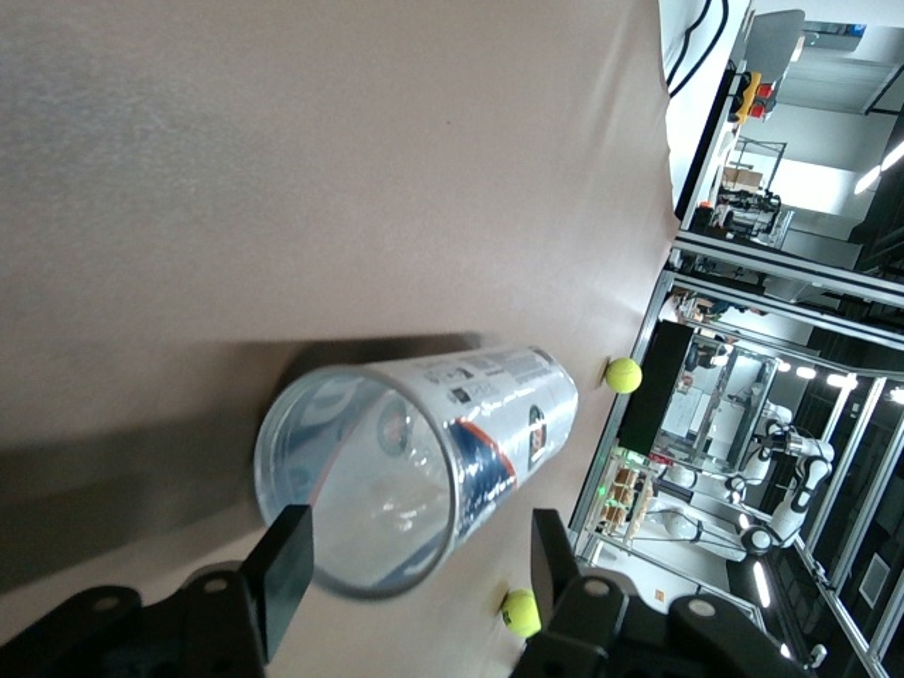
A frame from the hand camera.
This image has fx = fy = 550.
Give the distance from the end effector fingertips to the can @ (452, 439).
It measures 35 millimetres.
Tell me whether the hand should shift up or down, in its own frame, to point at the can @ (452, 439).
It's up in the gripper's frame.
